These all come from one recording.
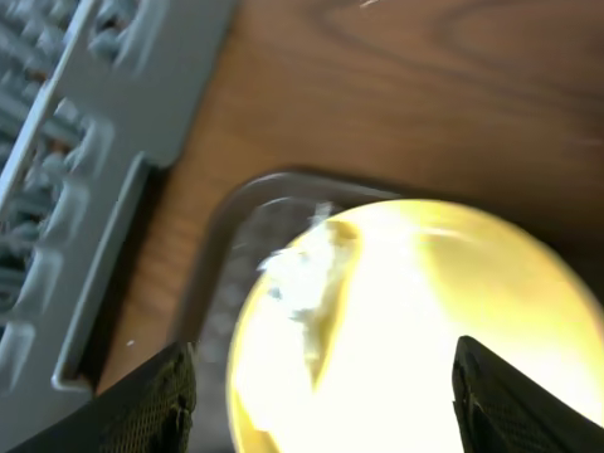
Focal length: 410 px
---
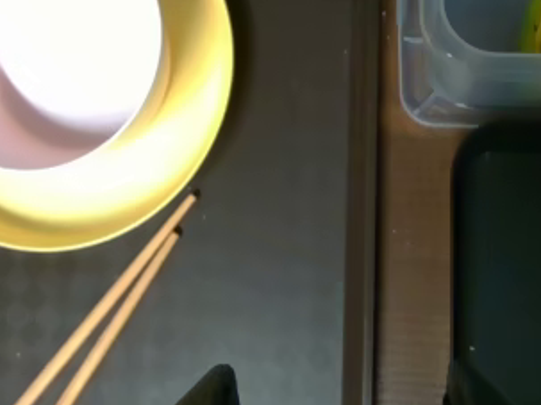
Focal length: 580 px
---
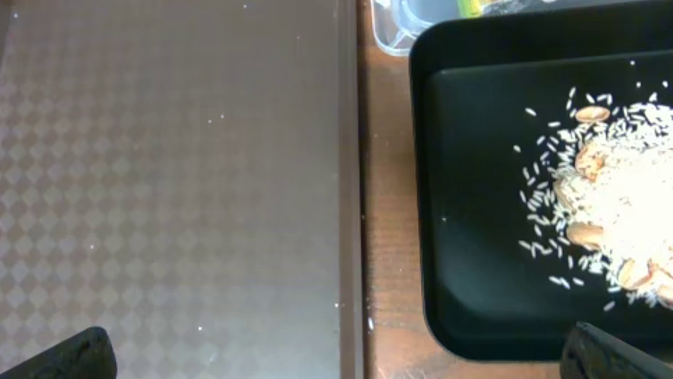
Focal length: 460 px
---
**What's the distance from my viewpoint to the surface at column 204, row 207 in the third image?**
0.299 m

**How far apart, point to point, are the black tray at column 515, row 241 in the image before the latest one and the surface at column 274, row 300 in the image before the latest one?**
0.124 m

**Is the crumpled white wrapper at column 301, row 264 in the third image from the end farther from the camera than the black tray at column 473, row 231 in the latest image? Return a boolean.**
false

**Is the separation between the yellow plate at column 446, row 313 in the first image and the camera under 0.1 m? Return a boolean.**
false

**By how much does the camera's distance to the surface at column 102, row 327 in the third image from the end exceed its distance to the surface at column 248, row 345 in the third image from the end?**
0.050 m

